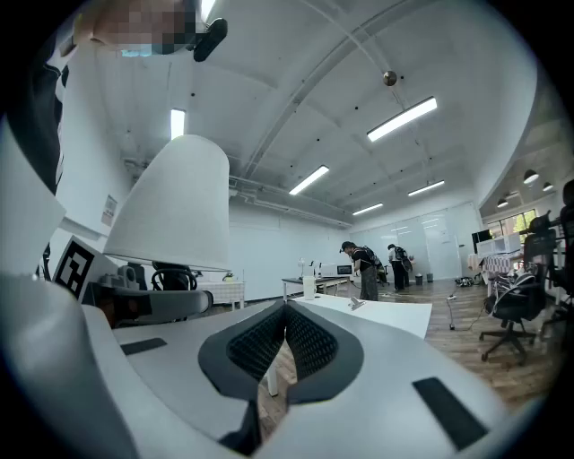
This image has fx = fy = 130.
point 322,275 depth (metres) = 2.44
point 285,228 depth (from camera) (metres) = 4.24
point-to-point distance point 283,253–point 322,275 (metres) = 1.78
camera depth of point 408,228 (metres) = 3.83
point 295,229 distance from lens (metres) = 4.45
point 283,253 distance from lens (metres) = 4.03
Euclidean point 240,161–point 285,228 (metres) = 2.30
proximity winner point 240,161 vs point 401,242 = point 240,161
